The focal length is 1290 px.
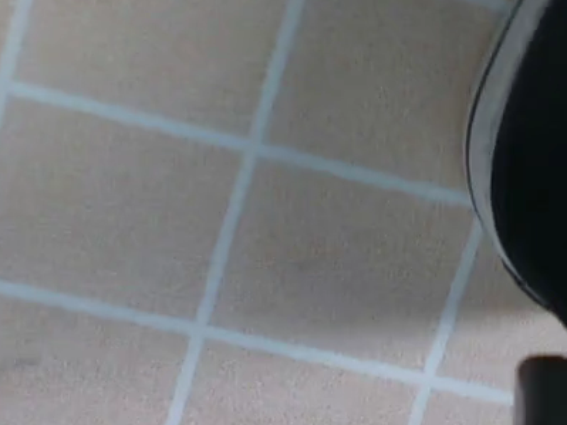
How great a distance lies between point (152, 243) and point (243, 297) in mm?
21

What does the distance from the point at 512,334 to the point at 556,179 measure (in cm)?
9.2

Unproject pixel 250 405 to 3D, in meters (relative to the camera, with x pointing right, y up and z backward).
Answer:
(-0.007, -0.039, -0.264)

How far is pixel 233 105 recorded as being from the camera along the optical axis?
0.798ft

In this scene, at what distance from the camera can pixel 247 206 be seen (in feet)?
0.821

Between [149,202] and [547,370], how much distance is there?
144 mm

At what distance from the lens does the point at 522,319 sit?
262 millimetres

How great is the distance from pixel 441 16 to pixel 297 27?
27 millimetres

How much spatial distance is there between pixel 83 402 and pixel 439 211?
0.266ft

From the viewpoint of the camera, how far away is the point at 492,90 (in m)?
0.243

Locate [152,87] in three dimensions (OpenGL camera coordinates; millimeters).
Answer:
(-25, 24, -241)

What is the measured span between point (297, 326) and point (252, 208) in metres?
0.027

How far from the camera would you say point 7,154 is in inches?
9.57

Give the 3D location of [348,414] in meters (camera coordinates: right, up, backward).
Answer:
(0.013, -0.041, -0.266)

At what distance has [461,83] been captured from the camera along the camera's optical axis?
0.805 ft

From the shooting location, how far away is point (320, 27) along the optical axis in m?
0.240

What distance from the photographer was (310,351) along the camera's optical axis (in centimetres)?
26.1

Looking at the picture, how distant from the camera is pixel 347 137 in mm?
247
